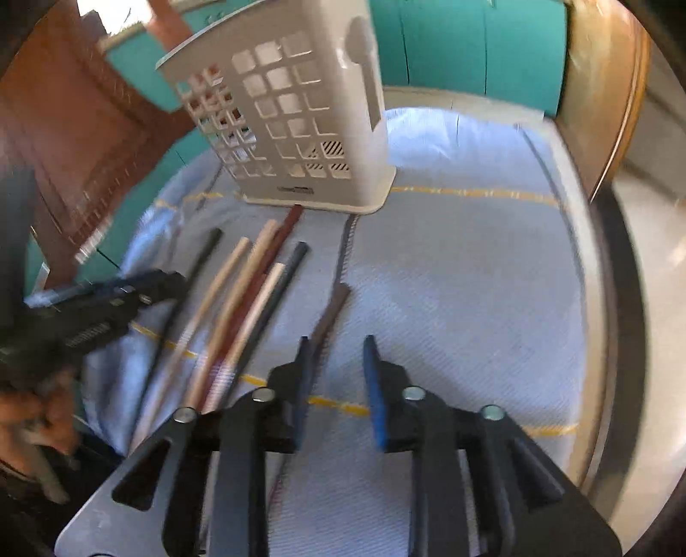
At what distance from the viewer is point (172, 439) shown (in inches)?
2.01

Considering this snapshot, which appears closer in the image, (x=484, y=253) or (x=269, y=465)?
(x=269, y=465)

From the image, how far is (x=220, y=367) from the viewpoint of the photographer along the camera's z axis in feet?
0.502

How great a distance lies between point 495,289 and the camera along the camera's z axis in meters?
0.136

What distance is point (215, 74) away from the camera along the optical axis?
0.376 feet

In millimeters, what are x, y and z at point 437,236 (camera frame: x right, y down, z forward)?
(65, -28, 165)

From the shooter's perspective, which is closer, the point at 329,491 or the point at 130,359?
the point at 329,491

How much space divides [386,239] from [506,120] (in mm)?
1335

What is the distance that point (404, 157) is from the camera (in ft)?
0.701

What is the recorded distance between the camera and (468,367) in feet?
0.393

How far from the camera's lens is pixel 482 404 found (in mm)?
108

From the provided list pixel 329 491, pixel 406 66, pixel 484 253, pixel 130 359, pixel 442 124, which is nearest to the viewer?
pixel 329 491

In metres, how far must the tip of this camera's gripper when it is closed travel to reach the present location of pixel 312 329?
0.031

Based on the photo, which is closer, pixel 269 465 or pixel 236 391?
pixel 269 465

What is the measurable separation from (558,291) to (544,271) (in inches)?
0.64

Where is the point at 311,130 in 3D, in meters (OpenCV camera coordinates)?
(-0.016, -0.089, 0.141)

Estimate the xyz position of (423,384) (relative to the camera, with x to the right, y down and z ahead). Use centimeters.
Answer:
(4.3, 5.4, 12.2)

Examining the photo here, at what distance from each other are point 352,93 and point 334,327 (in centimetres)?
13.3

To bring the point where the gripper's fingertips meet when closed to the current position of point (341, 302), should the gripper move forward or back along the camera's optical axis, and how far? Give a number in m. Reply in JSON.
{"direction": "forward", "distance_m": 0.029}

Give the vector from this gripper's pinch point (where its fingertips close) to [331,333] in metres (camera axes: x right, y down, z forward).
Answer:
(-0.006, -0.005, 0.021)

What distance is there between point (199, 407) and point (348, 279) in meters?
0.132

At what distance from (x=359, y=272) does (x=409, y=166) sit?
0.111m

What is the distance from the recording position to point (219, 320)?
0.557ft

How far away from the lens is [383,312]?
5.85 inches

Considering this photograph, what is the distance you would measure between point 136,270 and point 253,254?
0.147 meters

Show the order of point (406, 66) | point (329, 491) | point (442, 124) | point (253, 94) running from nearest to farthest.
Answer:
point (329, 491), point (253, 94), point (442, 124), point (406, 66)

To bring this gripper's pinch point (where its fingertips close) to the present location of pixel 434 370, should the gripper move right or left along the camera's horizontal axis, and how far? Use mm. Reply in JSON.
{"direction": "right", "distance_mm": 48}
